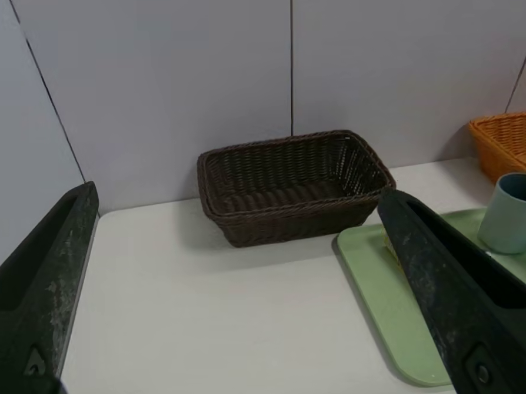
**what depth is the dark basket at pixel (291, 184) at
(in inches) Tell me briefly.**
The z-distance from the camera to the dark basket at pixel (291, 184) is 29.1 in.

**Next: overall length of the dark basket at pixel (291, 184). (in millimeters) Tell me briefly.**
The longest measurement of the dark basket at pixel (291, 184) is around 293 mm.

